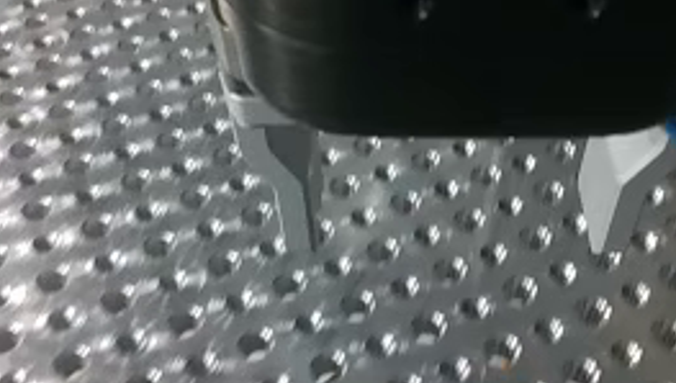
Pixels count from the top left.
### Report the depth value at pixel (266, 338). [centimetres]
Looks like 20.5cm.

### I want to know how far pixel (463, 335) is from the camera. [centimetres]
About 20.3cm.

### Work out which of pixel (373, 145) and pixel (528, 309) is closer to the camera.
Pixel (528, 309), by the look of it.

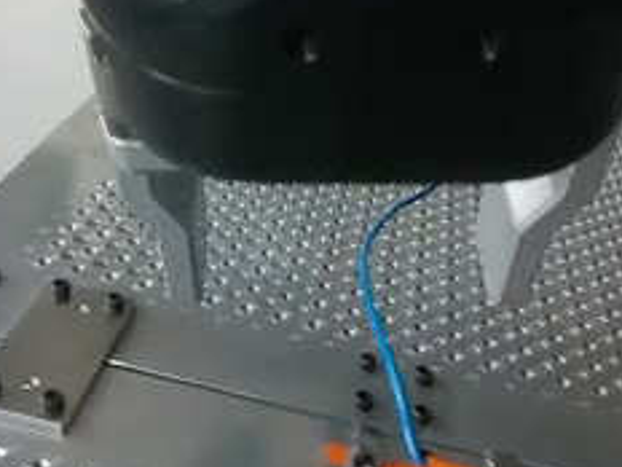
### Report the depth value at pixel (52, 46). [centimetres]
Looks like 159.0cm.

### I want to know how far pixel (497, 430) is from the camera. [centimetres]
About 41.1cm.

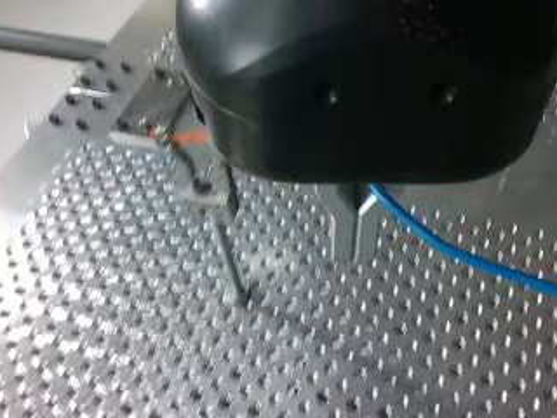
### Report the depth value at pixel (437, 253). [centimetres]
Looks like 39.9cm.

### I want to know how far pixel (119, 138) is from the camera. [centimetres]
About 50.7cm.

